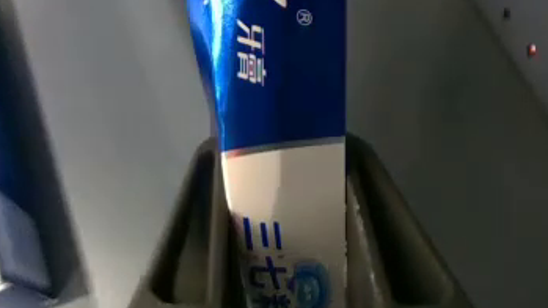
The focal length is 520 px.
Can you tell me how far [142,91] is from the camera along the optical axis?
0.253m

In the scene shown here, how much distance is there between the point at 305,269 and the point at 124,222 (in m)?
0.144

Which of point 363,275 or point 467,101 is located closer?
point 363,275

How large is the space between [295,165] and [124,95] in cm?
17.2

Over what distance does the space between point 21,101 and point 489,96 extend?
0.805 ft

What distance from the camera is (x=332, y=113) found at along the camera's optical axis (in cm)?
10.3

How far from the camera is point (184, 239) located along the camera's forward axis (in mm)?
96

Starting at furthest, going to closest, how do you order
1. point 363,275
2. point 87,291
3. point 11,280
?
point 87,291 > point 11,280 > point 363,275

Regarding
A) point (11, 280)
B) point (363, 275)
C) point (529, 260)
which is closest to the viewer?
point (363, 275)

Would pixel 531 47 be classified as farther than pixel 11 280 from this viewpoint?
Yes

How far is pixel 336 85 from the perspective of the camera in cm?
10.2

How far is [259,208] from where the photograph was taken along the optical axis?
10.1 centimetres

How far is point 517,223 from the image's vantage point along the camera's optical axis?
265 mm

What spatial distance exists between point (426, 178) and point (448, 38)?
0.288 feet

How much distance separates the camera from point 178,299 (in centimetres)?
8.6

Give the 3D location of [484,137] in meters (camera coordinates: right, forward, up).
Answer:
(0.111, 0.279, 0.009)

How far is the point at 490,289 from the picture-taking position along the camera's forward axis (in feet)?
0.817

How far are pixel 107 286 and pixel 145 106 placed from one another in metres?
0.090

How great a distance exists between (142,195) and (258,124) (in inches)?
5.75

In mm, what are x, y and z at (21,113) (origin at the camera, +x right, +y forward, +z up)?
(-122, 236, 19)

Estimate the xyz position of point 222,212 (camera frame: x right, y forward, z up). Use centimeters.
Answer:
(-1.0, 10.0, -1.2)

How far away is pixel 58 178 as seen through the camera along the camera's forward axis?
0.228 meters

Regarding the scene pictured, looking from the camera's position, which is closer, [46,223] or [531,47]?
[46,223]
